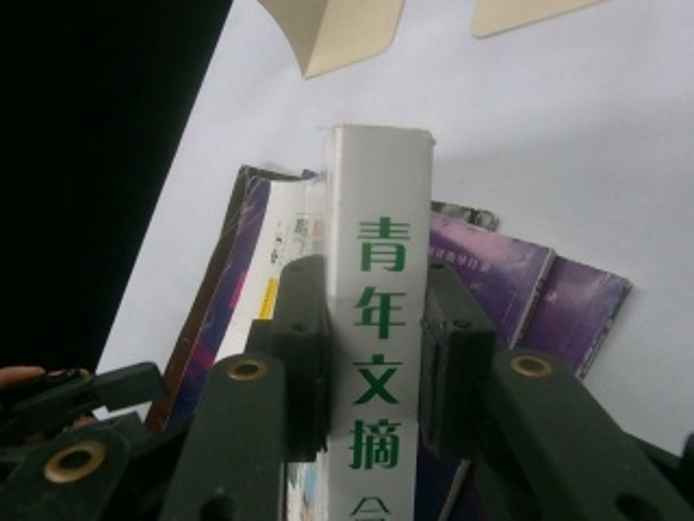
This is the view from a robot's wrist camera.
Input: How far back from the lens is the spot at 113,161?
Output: 45.1 inches
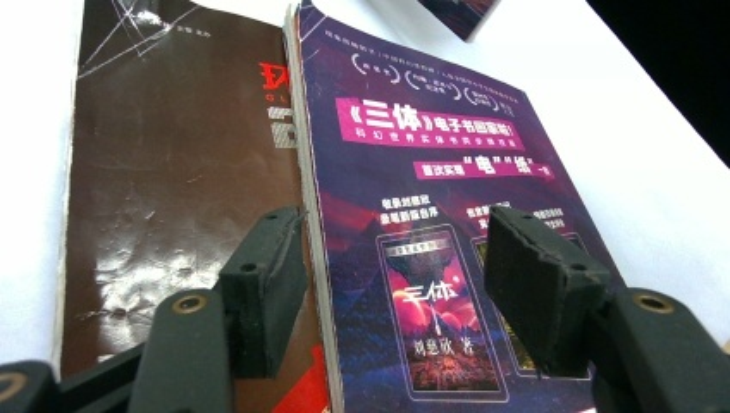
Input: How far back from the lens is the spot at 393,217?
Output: 6.1 inches
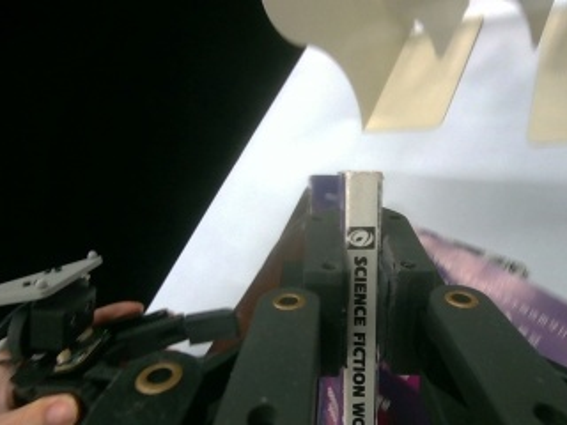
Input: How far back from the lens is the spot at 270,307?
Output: 2.9 inches
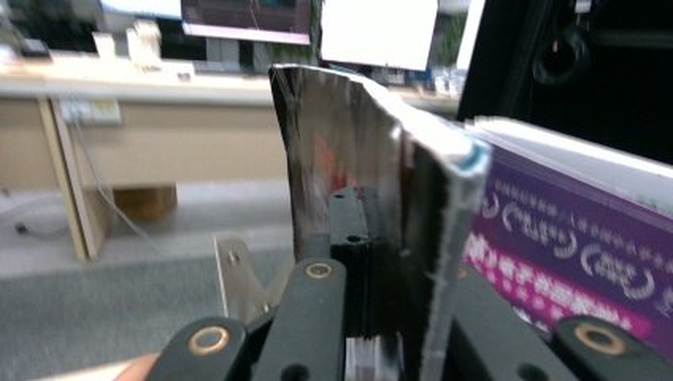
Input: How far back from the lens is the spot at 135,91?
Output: 47.6 inches
